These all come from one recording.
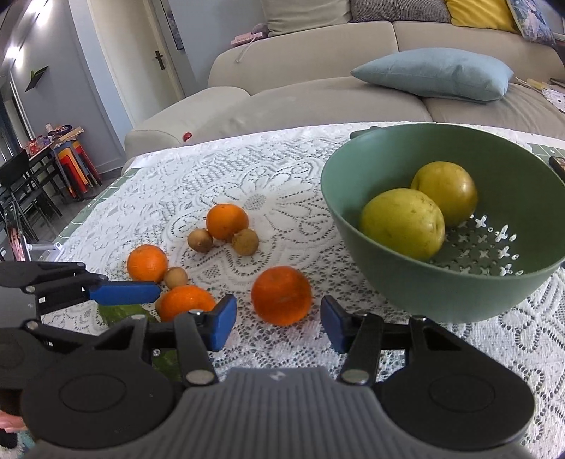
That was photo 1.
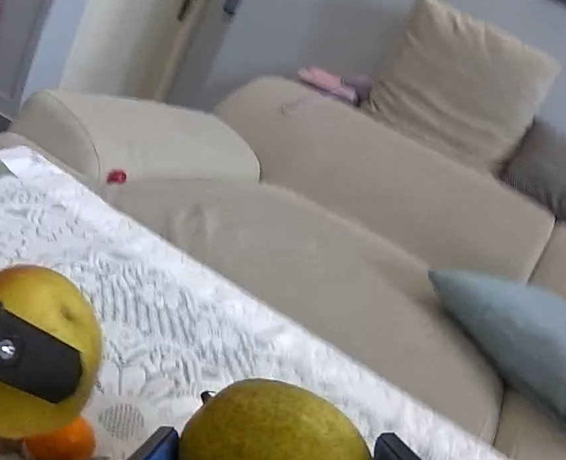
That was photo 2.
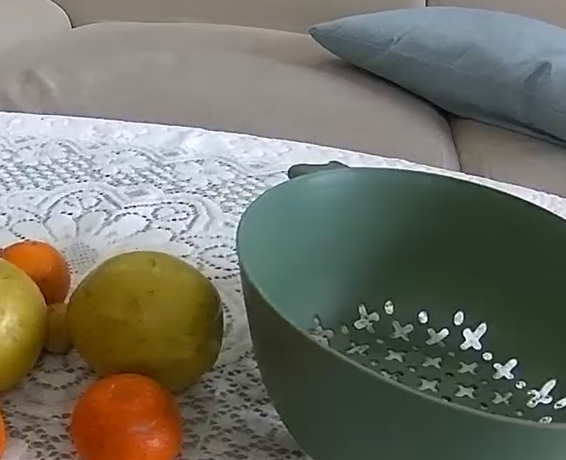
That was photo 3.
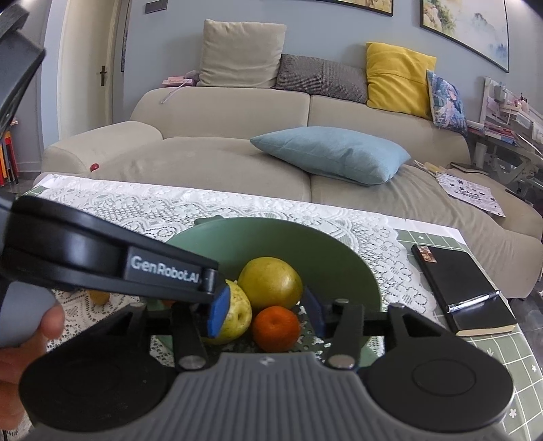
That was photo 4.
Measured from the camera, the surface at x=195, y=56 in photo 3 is 0.865 metres away.
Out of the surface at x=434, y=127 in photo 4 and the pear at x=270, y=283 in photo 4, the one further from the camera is the surface at x=434, y=127 in photo 4.
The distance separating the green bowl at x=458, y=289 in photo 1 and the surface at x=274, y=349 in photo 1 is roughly 0.129 metres.
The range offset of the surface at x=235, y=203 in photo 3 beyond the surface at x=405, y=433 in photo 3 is 0.295 metres.
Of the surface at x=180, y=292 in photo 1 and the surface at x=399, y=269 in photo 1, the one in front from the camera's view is the surface at x=399, y=269 in photo 1.
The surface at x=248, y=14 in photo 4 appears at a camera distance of 1.069 metres.
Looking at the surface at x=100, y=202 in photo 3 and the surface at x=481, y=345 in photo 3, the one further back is the surface at x=100, y=202 in photo 3.
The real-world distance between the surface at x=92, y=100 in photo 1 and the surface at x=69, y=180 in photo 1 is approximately 0.886 metres.
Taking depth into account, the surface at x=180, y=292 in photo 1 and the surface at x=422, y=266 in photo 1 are 0.163 metres apart.
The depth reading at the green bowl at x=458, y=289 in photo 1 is 0.097 metres.
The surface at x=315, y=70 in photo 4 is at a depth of 1.115 metres.
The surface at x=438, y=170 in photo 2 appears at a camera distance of 1.247 metres.
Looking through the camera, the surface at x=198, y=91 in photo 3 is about 0.749 metres away.
